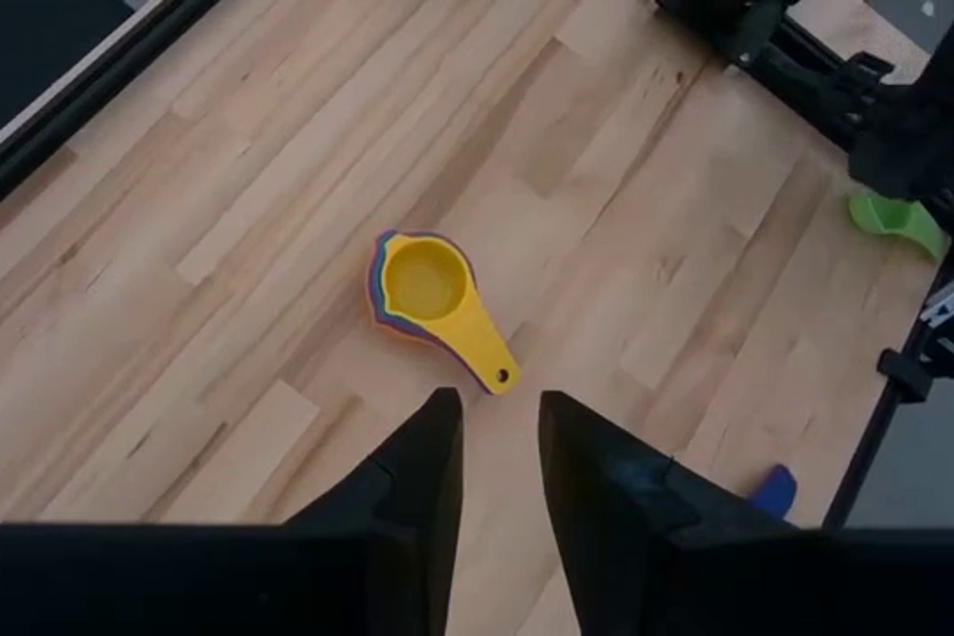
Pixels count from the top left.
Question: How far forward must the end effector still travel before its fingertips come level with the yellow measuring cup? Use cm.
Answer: 31.9

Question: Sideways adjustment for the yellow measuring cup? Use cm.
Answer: 3.6 to the left

